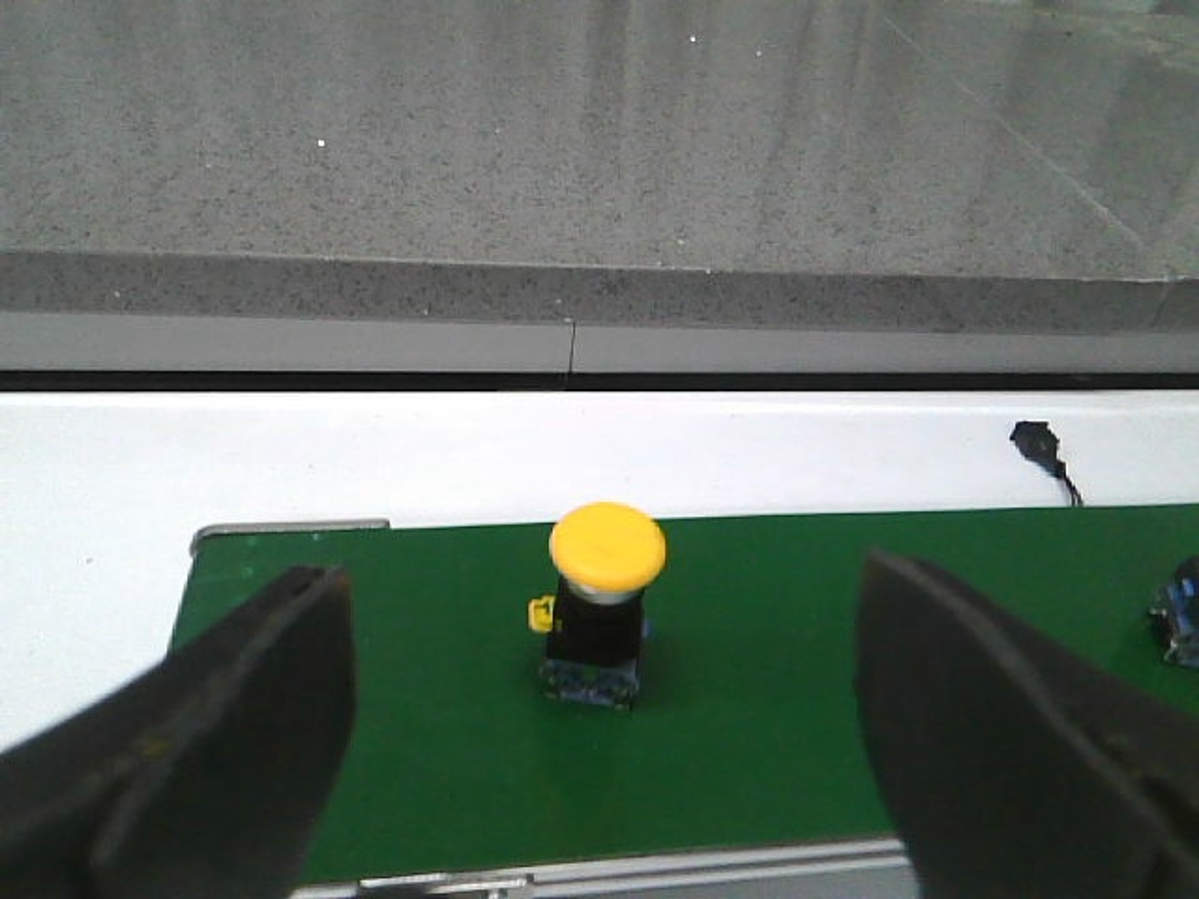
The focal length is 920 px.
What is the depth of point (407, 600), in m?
0.369
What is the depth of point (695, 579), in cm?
39.0
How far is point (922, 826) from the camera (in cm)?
9.3
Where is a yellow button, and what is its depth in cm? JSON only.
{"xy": [609, 547], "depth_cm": 31.0}
